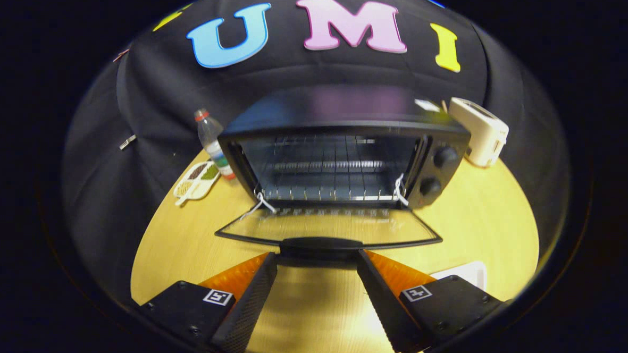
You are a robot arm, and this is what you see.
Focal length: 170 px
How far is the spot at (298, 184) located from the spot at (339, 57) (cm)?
49.0 cm
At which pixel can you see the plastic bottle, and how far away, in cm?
(212, 142), 29.2 cm
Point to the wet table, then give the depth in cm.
No wet table in this image
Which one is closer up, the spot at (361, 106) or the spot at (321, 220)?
The spot at (361, 106)
